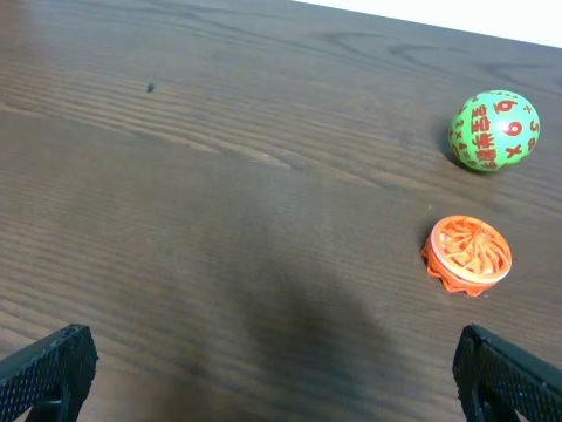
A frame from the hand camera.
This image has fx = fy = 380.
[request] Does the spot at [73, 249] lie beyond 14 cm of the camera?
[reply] yes
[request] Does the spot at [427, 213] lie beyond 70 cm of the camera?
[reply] no
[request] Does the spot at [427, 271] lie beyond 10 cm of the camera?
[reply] yes
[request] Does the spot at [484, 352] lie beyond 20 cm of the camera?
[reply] no
